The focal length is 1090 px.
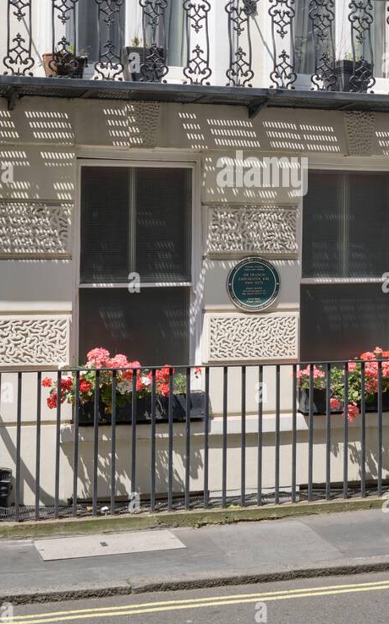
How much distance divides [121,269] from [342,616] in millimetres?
4464

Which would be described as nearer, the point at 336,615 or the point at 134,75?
the point at 336,615

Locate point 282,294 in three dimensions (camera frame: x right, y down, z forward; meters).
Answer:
(0.91, -0.18, 11.32)

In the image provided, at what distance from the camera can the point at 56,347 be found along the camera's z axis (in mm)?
10636

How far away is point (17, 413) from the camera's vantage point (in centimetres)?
1044

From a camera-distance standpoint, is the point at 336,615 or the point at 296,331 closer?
the point at 336,615

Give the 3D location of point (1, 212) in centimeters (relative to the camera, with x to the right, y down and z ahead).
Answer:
(-182, -94, 1040)

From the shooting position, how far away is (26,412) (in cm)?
1056

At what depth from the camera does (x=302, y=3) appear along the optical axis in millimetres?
11337

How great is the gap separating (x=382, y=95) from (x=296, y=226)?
1.62 meters

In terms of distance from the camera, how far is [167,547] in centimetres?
960

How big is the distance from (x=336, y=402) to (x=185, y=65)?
3720 mm

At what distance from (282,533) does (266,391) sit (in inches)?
69.6

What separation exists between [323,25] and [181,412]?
4297 millimetres

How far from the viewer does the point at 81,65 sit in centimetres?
1021

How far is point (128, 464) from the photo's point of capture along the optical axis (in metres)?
10.9

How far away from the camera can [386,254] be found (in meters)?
11.9

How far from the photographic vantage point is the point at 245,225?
36.5 feet

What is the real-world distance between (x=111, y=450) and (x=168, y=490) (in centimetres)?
67

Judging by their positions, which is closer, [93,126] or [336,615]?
[336,615]

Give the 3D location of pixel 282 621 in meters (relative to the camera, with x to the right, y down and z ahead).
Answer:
(0.62, 2.14, 7.79)
